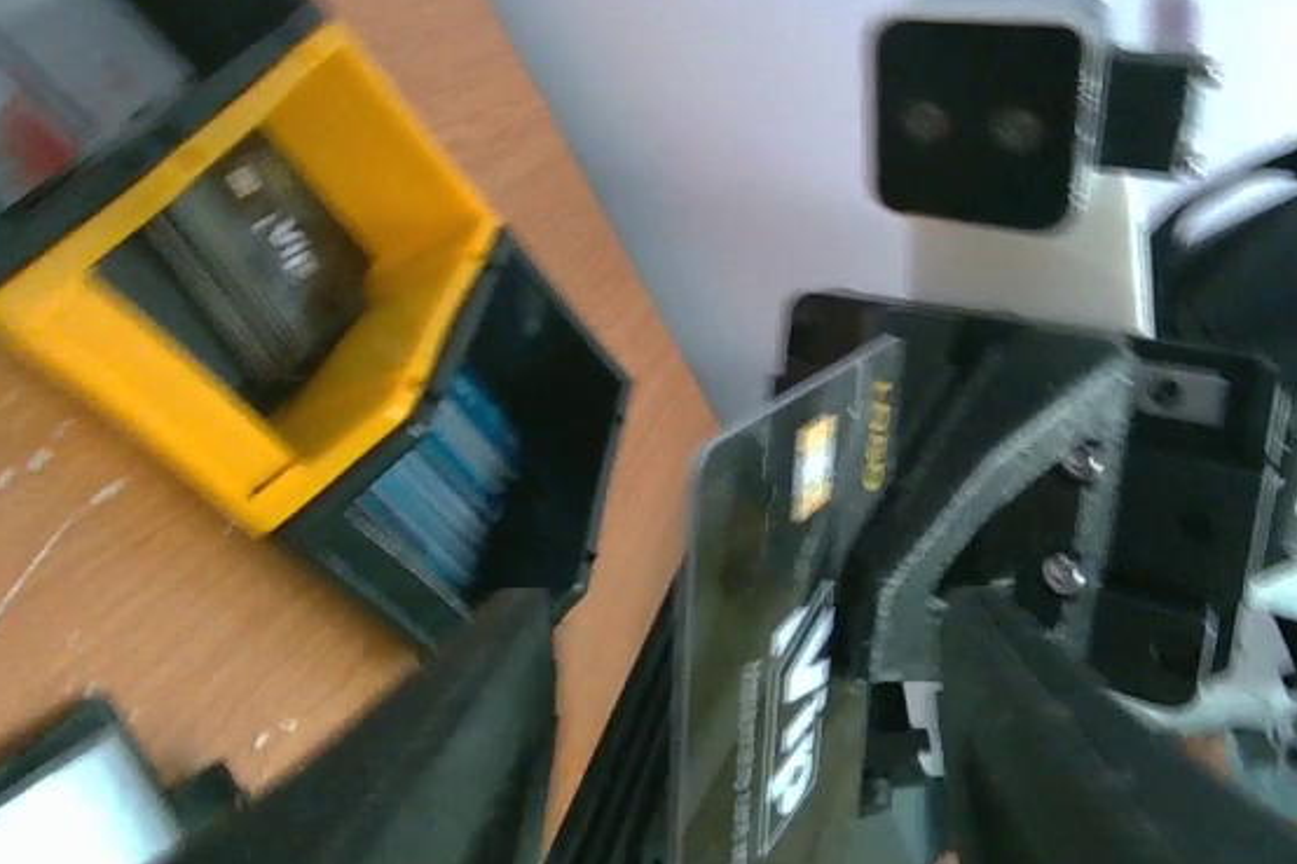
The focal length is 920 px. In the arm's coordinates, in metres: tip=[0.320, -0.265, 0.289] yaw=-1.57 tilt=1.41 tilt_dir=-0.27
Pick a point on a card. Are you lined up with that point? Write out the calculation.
Card: pixel (773, 645)
Spot straight below the gripper: (732, 647)
Error right in the image ≈ 0.010 m
Error up in the image ≈ 0.005 m
Image right, in the arm's axes = (cos(yaw), sin(yaw)) = (cos(-1.57), sin(-1.57)) = (0.001, -1.000)
Image up, in the arm's axes = (-sin(yaw), cos(yaw)) = (1.000, 0.001)
Move = error right · image right + error up · image up = 0.010 · (0.001, -1.000) + 0.005 · (1.000, 0.001) = (0.005, -0.010) m
Goal = tip + move = (0.320, -0.265) + (0.005, -0.010) = (0.325, -0.275) m
Length of the move = √(0.005² + (-0.010)²) = 0.011 m
Lined up (within 0.02 m)? 0.011 < 0.02, so yes
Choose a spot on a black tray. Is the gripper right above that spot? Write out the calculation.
Black tray: pixel (469, 474)
Spot straight below the gripper: (732, 647)
Error right in the image ≈ 0.169 m (as if seen from straight overhead; perspective puts the point's pixel left of the landing spot)
Error up in the image ≈ 0.231 m
Image right, in the arm's axes = (cos(yaw), sin(yaw)) = (cos(-1.57), sin(-1.57)) = (0.001, -1.000)
Image up, in the arm's axes = (-sin(yaw), cos(yaw)) = (1.000, 0.001)
Move = error right · image right + error up · image up = 0.169 · (0.001, -1.000) + 0.231 · (1.000, 0.001) = (0.231, -0.169) m
Goal = tip + move = (0.320, -0.265) + (0.231, -0.169) = (0.551, -0.434) m
Length of the move = √(0.231² + (-0.169)²) = 0.286 m
Lined up (within 0.02 m)? 0.286 ≥ 0.02, so no
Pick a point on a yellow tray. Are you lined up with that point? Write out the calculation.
Yellow tray: pixel (342, 272)
Spot straight below the gripper: (732, 647)
Error right in the image ≈ 0.066 m (as if seen from straight overhead; perspective puts the point's pixel left of the landing spot)
Error up in the image ≈ 0.283 m
Image right, in the arm's axes = (cos(yaw), sin(yaw)) = (cos(-1.57), sin(-1.57)) = (0.001, -1.000)
Image up, in the arm's axes = (-sin(yaw), cos(yaw)) = (1.000, 0.001)
Move = error right · image right + error up · image up = 0.066 · (0.001, -1.000) + 0.283 · (1.000, 0.001) = (0.283, -0.066) m
Goal = tip + move = (0.320, -0.265) + (0.283, -0.066) = (0.603, -0.331) m
Length of the move = √(0.283² + (-0.066)²) = 0.291 m
Lined up (within 0.02 m)? 0.291 ≥ 0.02, so no
